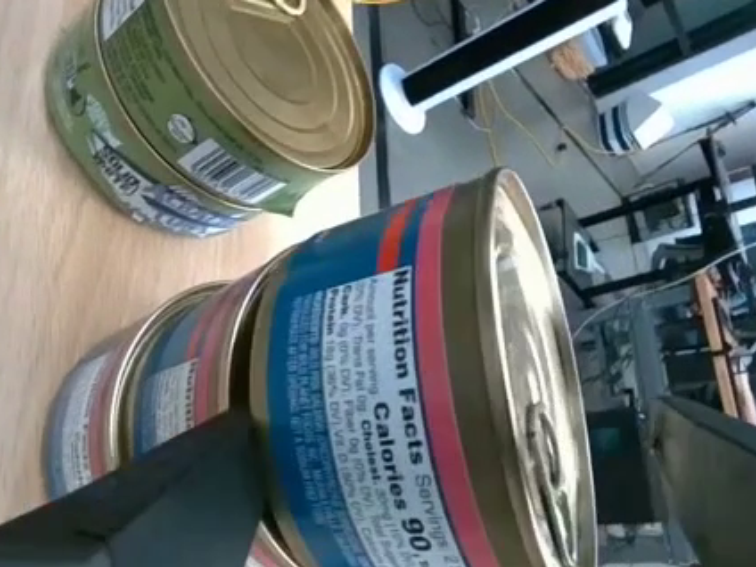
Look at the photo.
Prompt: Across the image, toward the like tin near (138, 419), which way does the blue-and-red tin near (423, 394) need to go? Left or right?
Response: left

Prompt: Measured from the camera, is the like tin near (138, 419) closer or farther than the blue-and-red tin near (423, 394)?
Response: farther

